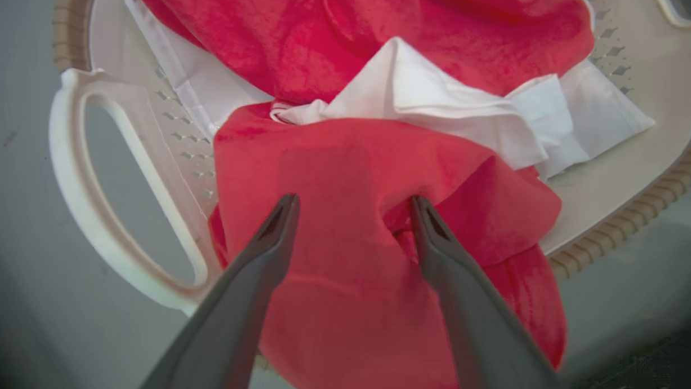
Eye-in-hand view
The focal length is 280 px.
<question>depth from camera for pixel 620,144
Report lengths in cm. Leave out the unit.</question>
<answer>15.6</answer>
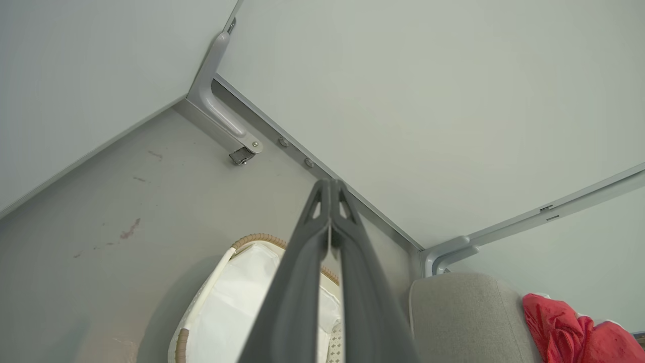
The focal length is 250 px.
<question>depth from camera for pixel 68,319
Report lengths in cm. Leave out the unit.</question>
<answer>31.9</answer>
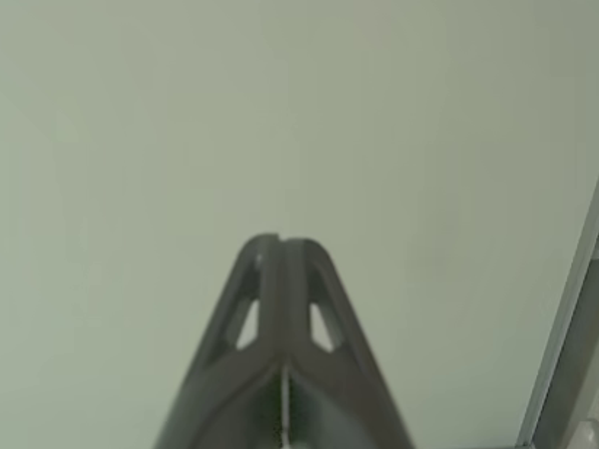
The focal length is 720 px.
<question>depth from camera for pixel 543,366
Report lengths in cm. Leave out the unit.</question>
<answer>91.2</answer>
